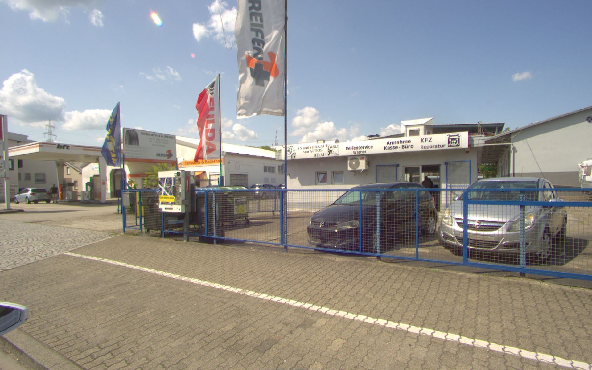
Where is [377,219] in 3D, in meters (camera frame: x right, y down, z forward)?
(1.40, 0.48, 5.27)

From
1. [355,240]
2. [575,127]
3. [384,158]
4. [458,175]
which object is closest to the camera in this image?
[355,240]

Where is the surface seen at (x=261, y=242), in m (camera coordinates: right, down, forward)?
(-0.90, 1.29, 7.88)

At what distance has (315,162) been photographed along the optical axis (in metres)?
16.5

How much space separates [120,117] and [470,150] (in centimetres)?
1798

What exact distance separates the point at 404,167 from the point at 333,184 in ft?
12.0

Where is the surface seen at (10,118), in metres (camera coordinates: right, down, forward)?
(-19.08, -4.61, 20.18)

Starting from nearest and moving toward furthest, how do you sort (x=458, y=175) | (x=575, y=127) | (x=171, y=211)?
(x=171, y=211)
(x=458, y=175)
(x=575, y=127)

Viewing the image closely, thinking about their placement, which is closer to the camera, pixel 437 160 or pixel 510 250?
pixel 510 250

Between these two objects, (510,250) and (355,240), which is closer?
(510,250)

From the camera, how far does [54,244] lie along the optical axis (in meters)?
7.76

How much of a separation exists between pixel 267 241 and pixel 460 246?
15.1ft

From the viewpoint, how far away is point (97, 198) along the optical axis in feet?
94.1

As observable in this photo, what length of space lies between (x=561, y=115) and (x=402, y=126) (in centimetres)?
5260

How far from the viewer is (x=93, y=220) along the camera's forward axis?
13408 millimetres

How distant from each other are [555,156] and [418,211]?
29624mm

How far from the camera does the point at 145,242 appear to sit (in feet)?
25.0

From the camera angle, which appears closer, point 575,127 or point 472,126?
point 575,127

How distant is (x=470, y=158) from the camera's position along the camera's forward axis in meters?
12.6

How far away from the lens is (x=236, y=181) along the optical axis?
31.5 m

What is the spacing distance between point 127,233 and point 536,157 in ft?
105

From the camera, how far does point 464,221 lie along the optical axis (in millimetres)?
5422

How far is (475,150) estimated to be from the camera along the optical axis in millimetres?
12558
